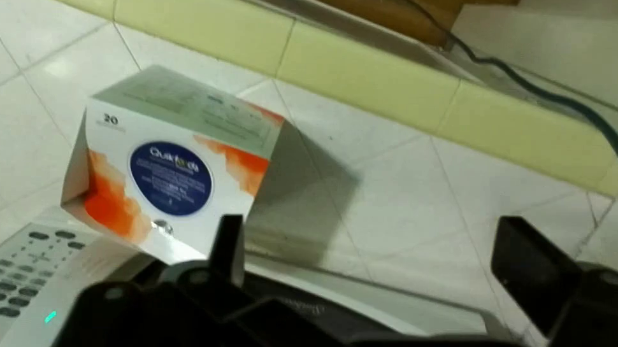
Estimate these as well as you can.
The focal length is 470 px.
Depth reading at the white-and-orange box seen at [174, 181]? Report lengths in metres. It's roughly 0.341 m from the lens.
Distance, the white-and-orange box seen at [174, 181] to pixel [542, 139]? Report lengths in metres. It comes to 0.324 m.
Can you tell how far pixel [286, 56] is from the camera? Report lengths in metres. Pixel [286, 56] sits about 0.416 m away.
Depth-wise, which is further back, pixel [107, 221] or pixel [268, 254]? Pixel [268, 254] is further.
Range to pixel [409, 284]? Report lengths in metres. 0.499 m from the camera.
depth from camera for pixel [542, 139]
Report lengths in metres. It's 0.434 m away.
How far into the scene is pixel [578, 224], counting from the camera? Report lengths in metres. 0.464 m.
